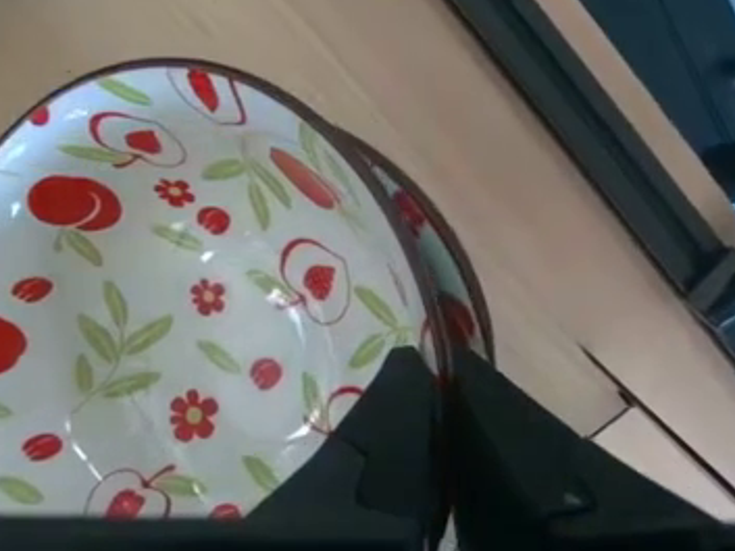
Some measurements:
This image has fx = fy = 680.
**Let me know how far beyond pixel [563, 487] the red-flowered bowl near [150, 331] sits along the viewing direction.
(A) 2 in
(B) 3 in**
(B) 3 in

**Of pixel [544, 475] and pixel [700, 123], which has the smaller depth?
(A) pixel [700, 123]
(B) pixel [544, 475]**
(B) pixel [544, 475]

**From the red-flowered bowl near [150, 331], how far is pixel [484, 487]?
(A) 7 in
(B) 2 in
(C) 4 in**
(C) 4 in

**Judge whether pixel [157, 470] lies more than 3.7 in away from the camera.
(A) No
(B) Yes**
(B) Yes

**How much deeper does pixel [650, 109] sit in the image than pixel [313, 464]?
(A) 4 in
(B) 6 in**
(B) 6 in

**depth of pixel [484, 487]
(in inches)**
3 in

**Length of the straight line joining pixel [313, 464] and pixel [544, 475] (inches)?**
1 in

